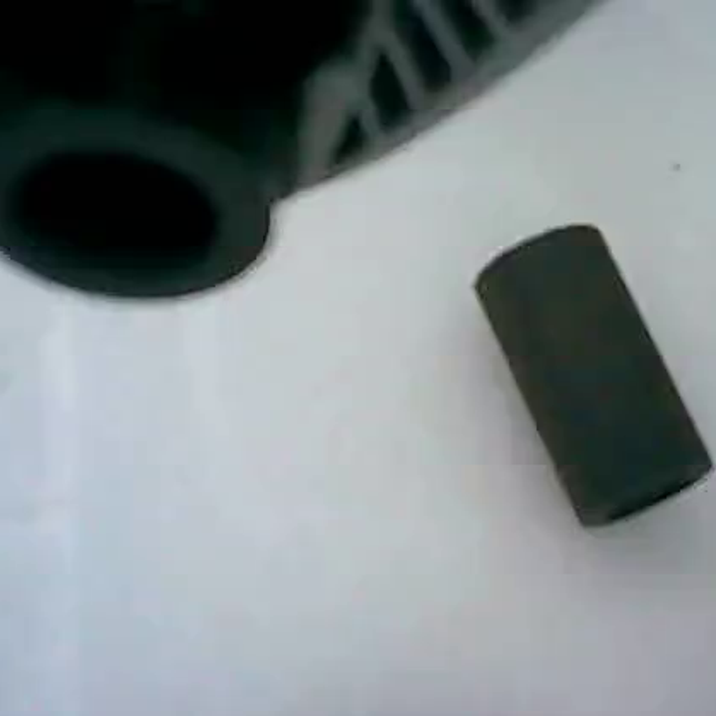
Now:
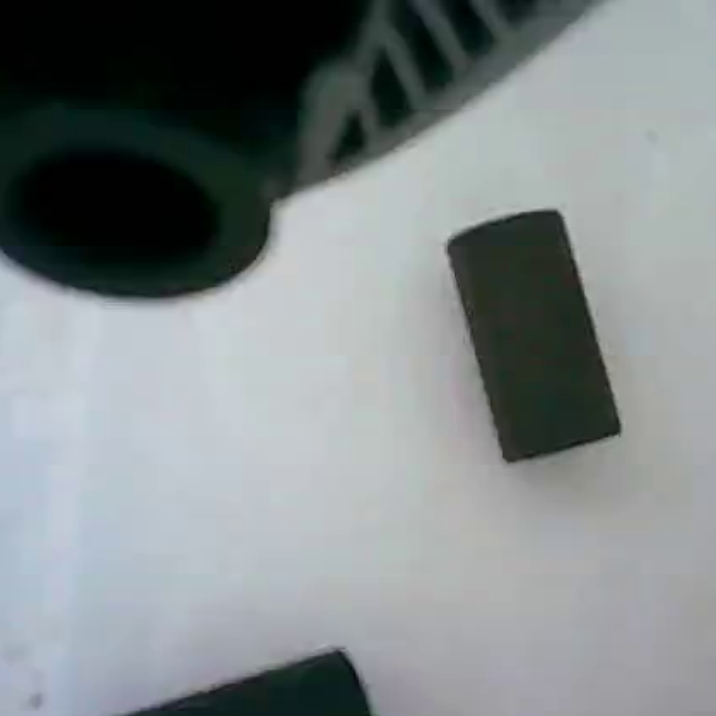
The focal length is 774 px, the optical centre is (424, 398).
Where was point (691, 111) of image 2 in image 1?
out of view
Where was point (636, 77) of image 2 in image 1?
out of view
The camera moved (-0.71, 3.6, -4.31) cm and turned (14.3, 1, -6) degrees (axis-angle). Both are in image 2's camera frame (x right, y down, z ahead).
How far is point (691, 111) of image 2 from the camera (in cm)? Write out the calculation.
Match in image 1: out of view, so can't triangulate
Depth ~ 24.7 cm
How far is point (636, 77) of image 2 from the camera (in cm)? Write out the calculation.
Match in image 1: out of view, so can't triangulate
Depth ~ 24.8 cm
